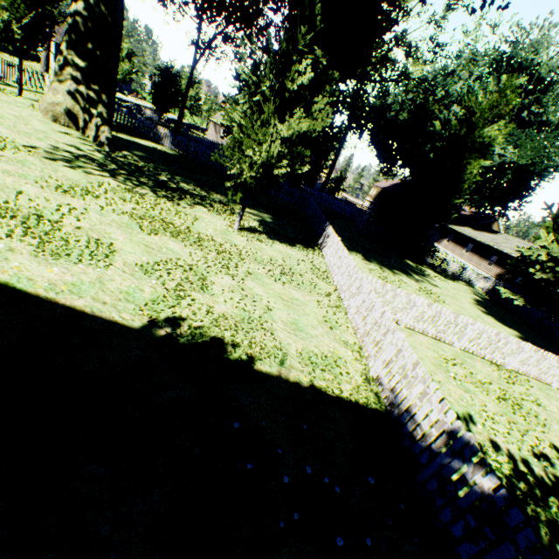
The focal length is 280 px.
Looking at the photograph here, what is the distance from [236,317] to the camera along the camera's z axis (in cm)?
644

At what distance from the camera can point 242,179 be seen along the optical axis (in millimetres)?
10242

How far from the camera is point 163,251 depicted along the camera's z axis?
775 centimetres

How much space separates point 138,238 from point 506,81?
29.4m

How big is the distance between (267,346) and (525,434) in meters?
7.34

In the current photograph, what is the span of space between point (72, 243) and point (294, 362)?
562 cm

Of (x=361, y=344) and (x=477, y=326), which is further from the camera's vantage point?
(x=477, y=326)

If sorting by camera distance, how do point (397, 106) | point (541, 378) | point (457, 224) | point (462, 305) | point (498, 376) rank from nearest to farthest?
point (498, 376)
point (541, 378)
point (462, 305)
point (397, 106)
point (457, 224)

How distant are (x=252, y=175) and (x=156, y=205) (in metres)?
3.77

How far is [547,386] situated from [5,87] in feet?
107

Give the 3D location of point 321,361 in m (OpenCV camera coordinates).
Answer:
(0.95, 1.84, 6.29)

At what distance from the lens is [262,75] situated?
9.31 meters

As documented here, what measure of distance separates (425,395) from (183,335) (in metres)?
4.52

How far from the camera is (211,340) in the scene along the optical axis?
214 inches

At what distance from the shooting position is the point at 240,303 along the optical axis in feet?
23.2

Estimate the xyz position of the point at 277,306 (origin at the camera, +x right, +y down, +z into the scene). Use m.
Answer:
(-0.06, 0.74, 7.76)

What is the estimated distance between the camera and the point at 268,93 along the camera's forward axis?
9.56 m

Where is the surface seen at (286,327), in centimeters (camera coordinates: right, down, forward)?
(19, 120, 703)

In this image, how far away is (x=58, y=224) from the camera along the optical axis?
664cm

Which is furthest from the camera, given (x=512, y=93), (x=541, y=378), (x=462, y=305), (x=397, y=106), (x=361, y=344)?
(x=397, y=106)

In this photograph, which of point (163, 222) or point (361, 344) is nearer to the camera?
point (361, 344)

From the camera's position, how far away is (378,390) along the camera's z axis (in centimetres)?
633

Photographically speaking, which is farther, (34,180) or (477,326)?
(477,326)
